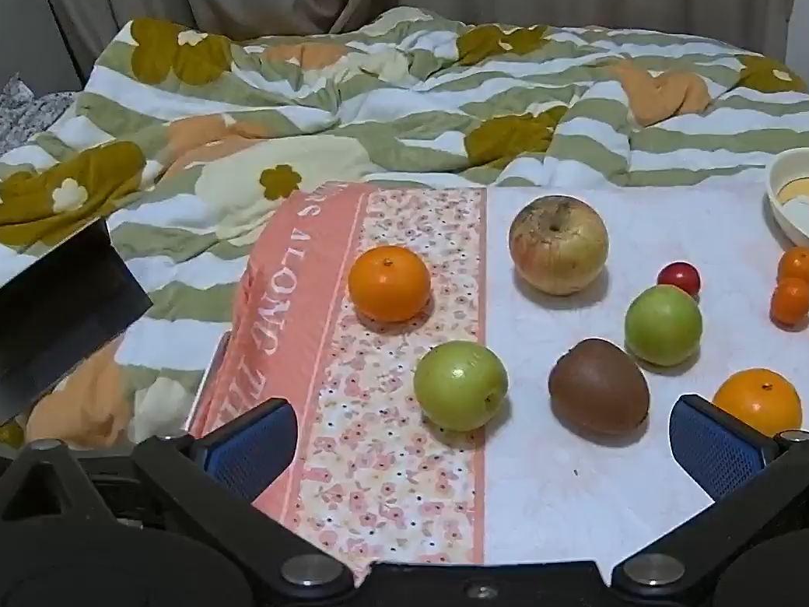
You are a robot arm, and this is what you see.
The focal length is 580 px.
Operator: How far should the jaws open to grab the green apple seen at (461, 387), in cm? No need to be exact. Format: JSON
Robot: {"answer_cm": 5}
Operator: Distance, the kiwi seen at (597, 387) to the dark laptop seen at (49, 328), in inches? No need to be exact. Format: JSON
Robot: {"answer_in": 30}
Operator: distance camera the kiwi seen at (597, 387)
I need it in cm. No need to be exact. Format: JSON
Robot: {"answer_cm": 33}
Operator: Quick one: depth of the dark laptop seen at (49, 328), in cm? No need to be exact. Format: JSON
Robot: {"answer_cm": 67}
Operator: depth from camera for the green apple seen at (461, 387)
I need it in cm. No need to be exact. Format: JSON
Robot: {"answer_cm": 32}
